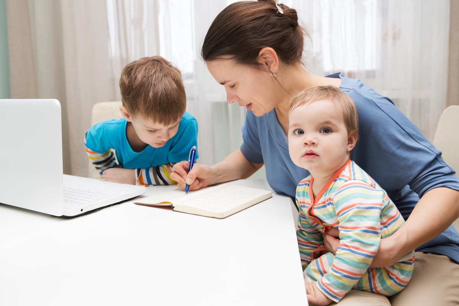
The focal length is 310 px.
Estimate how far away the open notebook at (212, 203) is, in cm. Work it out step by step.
Opposite edges: (138, 201), (263, 200)
Real span ~ 35.0 cm
Apparent span = sqrt((263 - 138)**2 + (201 - 200)**2) = 125 px
Distance from the camera = focal length * real span / apparent span = 310 * 35.0 / 125 = 86.8 cm
